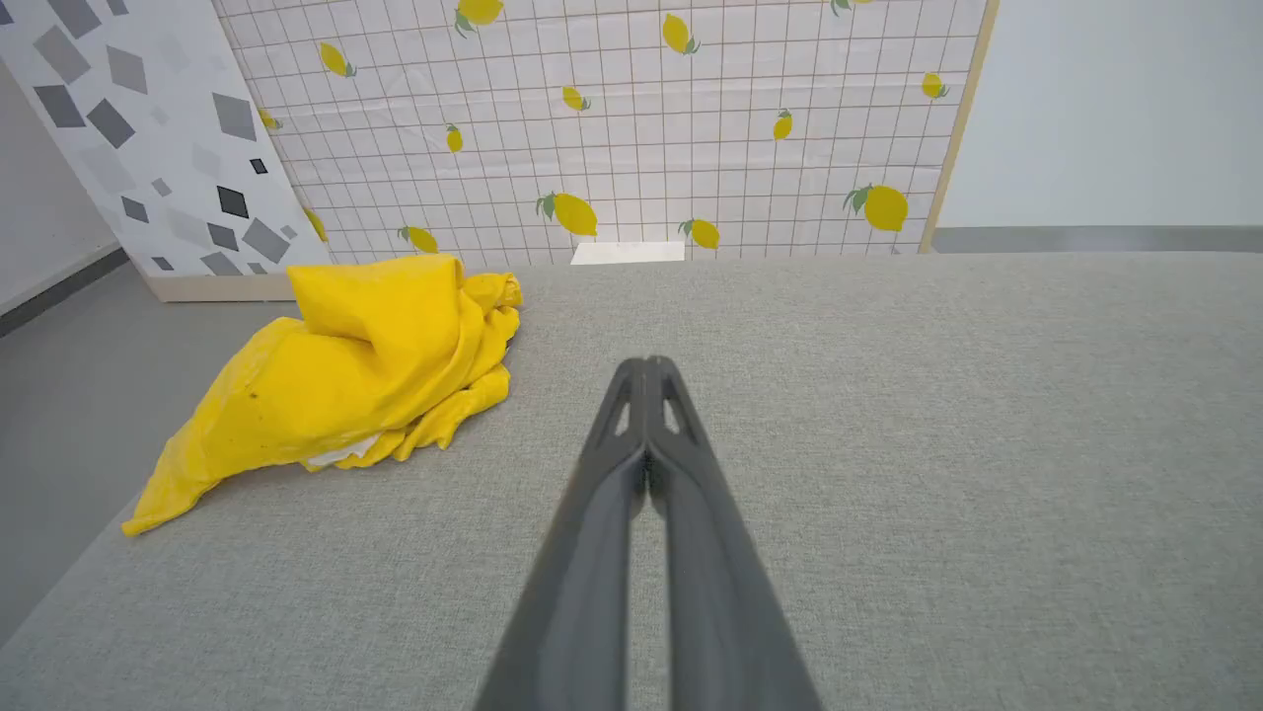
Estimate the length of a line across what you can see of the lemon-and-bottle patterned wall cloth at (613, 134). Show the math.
True size ≈ 123.8 cm
Edges: (271, 134), (950, 134)
Size in the image = 950 - 271 = 679 px
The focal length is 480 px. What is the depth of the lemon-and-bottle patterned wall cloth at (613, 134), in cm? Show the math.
Depth = focal length × true size / size in the image = 480 × 123.8 / 679 = 87.5 cm
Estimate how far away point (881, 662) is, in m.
0.18
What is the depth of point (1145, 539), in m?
0.20
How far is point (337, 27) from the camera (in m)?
0.78
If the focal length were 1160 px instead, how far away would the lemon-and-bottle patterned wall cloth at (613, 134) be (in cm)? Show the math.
Depth = focal length × true size / size in the image = 1160 × 123.8 / 679 = 211.5 cm
